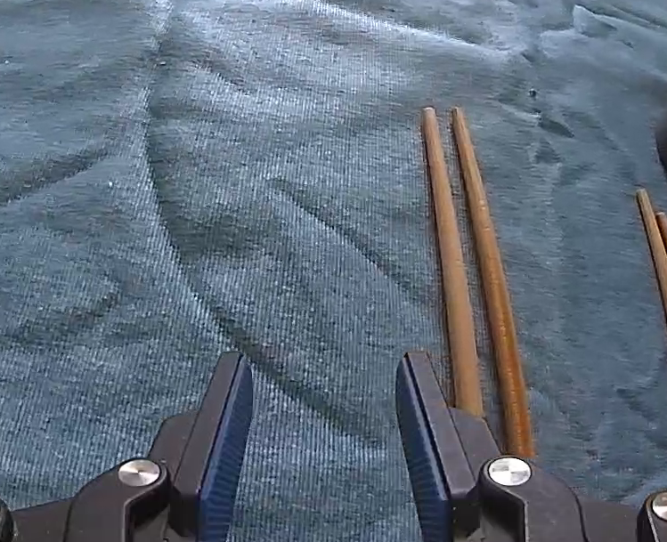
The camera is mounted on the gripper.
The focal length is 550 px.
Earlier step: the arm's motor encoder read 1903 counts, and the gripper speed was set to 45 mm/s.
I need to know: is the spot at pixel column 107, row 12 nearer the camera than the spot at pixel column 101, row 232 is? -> no
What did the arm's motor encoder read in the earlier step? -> The arm's motor encoder read 1903 counts.
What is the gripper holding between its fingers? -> nothing
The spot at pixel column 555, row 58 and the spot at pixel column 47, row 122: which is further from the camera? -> the spot at pixel column 555, row 58
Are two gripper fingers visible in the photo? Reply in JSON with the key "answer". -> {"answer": "yes"}
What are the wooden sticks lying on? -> a wrinkled blue-green cloth
